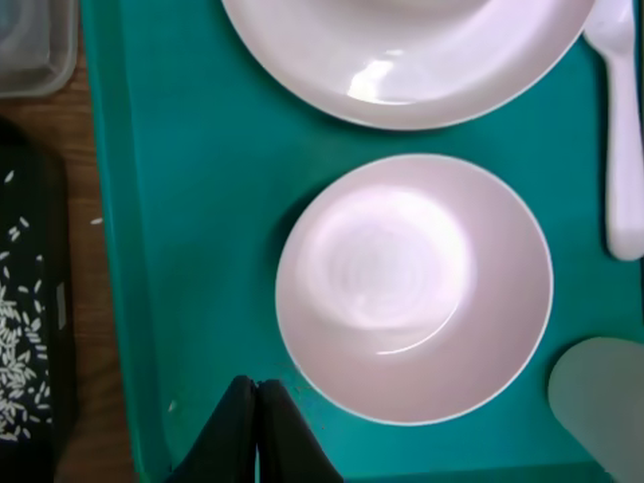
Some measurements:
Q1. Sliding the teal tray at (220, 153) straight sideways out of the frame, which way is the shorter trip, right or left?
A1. left

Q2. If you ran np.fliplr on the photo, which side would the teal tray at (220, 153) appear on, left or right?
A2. right

